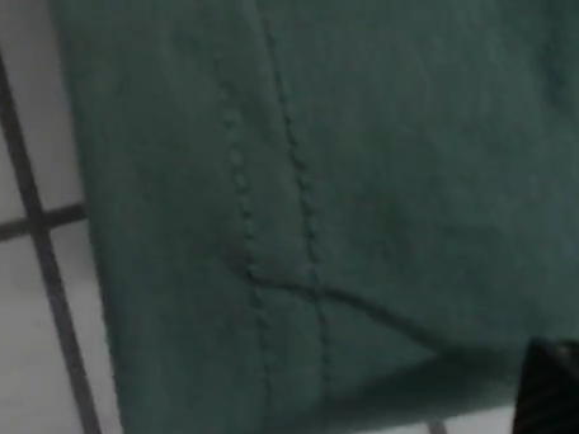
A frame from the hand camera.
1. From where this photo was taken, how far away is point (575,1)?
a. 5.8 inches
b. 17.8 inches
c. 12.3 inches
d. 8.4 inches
a.
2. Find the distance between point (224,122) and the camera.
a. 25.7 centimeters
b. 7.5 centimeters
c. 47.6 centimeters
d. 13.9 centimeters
d.
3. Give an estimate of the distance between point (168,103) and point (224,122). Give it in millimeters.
7 millimeters
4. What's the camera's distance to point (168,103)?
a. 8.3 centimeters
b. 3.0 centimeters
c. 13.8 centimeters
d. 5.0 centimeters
c.
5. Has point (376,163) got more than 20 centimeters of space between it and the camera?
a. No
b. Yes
a.
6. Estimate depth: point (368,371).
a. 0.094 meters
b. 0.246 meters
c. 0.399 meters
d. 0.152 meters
d.
